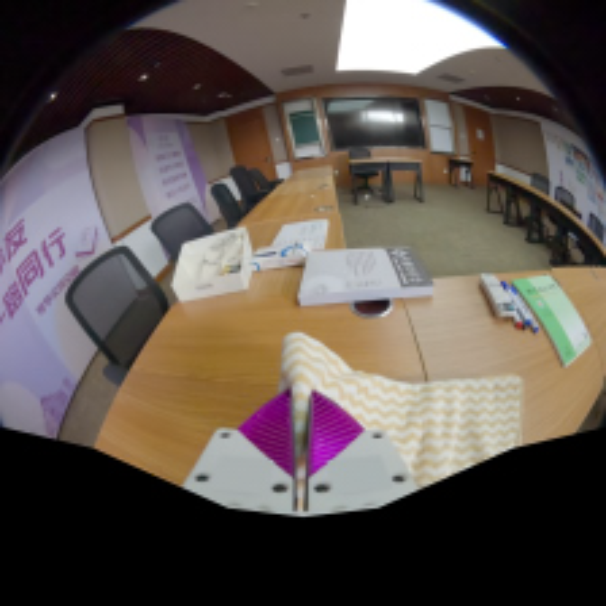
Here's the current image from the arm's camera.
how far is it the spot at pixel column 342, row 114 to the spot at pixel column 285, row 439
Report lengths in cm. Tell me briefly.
They're about 589.7 cm apart.

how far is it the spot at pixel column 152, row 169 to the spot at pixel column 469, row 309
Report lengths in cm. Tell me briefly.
They're about 391.7 cm apart.

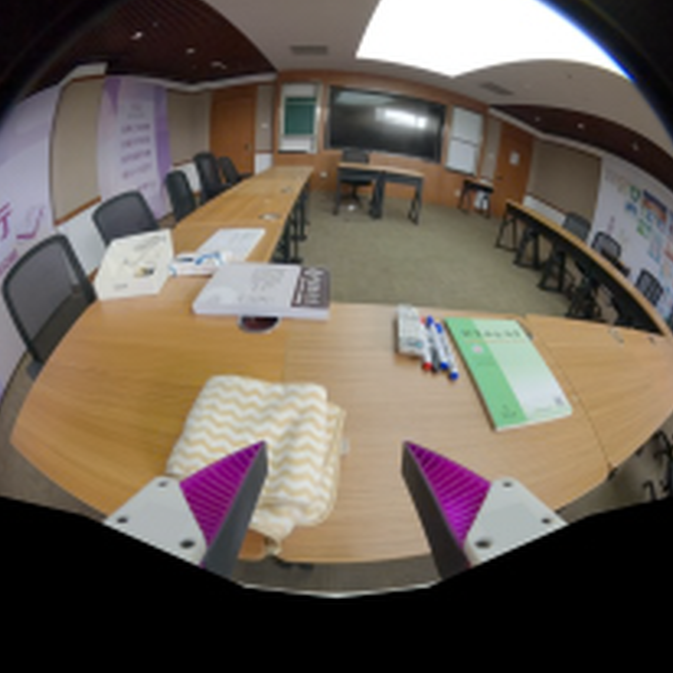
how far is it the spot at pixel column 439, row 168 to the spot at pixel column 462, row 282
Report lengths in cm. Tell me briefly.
They're about 392.6 cm apart.

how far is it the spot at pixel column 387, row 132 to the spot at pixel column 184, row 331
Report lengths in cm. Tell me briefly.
They're about 570.5 cm apart.

